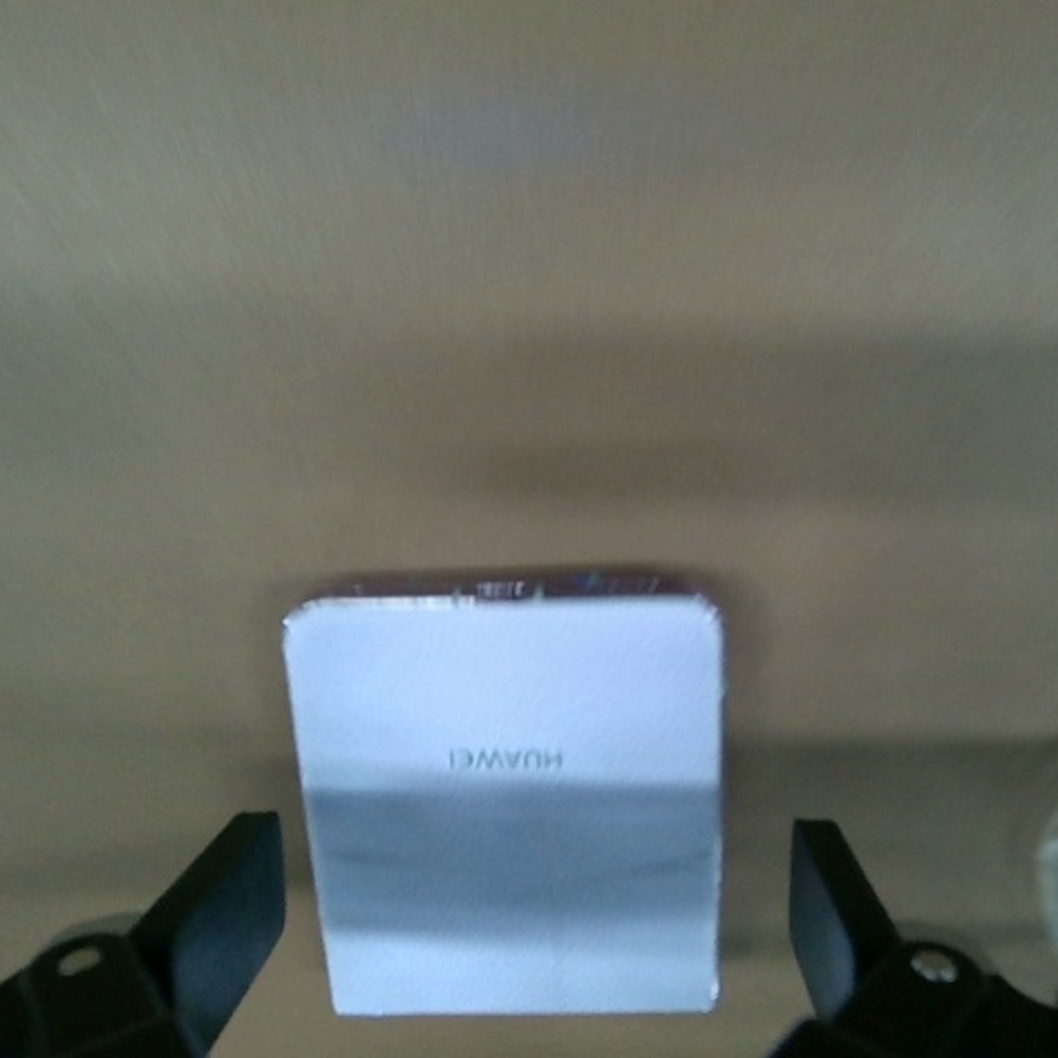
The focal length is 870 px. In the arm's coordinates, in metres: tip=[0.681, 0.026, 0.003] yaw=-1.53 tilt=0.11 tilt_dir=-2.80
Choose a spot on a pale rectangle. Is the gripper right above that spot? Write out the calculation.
Pale rectangle: at (504, 801)
Going straight down, the gripper lands at: (545, 839)
Gap right in the picture ≈ -0.007 m
Gap up in the picture ≈ 0.014 m
Picture right, in the arm's axes = (cos(yaw), sin(yaw)) = (cos(-1.53), sin(-1.53)) = (0.041, -0.999)
Picture up, in the arm's axes = (-sin(yaw), cos(yaw)) = (0.999, 0.041)
Move = gap right × picture right + gap up × picture up = -0.007 × (0.041, -0.999) + 0.014 × (0.999, 0.041) = (0.014, 0.008) m
Target = tip + move = (0.681, 0.026) + (0.014, 0.008) = (0.695, 0.034) m
Length of the move = √(0.014² + 0.008²) = 0.016 m
Lined up (within 0.02 m)? 0.016 < 0.02, so yes
